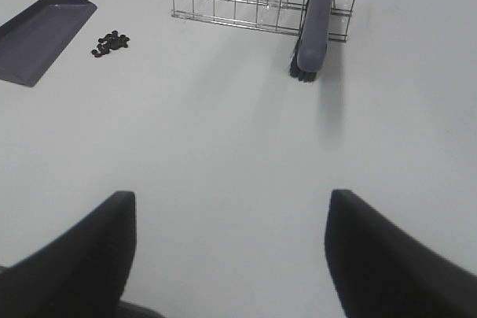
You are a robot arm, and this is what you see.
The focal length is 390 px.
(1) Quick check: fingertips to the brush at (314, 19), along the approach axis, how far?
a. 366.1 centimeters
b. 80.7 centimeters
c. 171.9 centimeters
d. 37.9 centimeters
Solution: d.
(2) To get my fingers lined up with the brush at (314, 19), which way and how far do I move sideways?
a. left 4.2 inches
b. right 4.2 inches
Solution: b.
